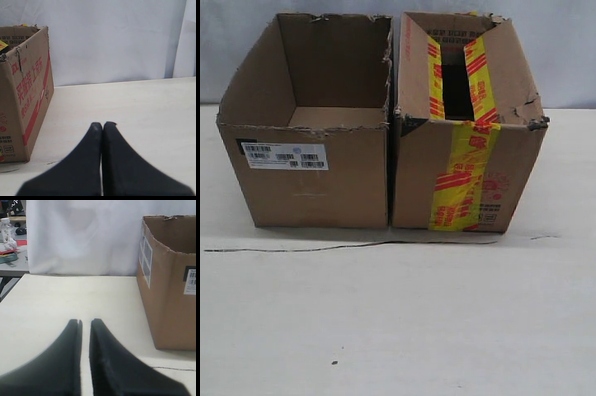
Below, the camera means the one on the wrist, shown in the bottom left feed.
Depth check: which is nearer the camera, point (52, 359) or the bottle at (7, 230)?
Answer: point (52, 359)
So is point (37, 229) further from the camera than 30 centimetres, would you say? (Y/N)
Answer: Y
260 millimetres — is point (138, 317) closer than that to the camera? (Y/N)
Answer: N
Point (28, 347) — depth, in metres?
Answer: 0.40 metres
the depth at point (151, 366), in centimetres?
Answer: 37 centimetres
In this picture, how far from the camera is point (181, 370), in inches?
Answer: 14 inches
